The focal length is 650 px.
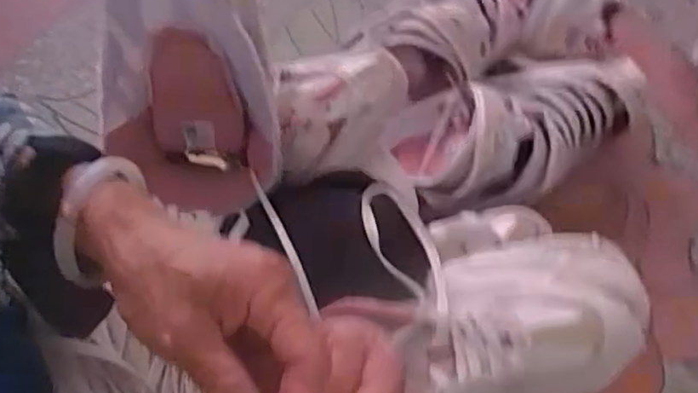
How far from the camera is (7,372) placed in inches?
13.43

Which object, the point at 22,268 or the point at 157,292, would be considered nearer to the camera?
the point at 157,292

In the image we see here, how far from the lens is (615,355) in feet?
1.51

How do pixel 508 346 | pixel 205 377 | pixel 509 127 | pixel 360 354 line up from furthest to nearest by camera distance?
pixel 509 127
pixel 508 346
pixel 360 354
pixel 205 377

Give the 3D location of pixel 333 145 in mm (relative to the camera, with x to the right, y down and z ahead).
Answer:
(-18, -52, 669)

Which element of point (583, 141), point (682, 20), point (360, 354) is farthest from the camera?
point (682, 20)

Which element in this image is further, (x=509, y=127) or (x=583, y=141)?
(x=583, y=141)

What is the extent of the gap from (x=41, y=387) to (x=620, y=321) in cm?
39.1

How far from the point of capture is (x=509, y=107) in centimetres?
87.7

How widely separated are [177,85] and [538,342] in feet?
1.24

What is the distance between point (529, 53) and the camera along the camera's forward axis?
1.09 meters

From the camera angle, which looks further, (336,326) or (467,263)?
(467,263)

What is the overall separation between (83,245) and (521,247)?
387 mm

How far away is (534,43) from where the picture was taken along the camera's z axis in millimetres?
1079

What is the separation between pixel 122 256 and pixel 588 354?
0.33 meters

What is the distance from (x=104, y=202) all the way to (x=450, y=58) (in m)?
0.68

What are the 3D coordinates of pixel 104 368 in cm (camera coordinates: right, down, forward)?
(-15.3, 10.7, 38.7)

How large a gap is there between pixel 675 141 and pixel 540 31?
31.4 cm

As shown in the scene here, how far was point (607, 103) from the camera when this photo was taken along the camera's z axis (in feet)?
3.30

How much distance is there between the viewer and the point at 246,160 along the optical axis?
0.57 meters

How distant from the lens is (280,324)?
0.26 meters

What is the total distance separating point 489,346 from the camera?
0.45m

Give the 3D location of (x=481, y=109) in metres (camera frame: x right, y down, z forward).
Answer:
(0.174, -0.115, 0.896)
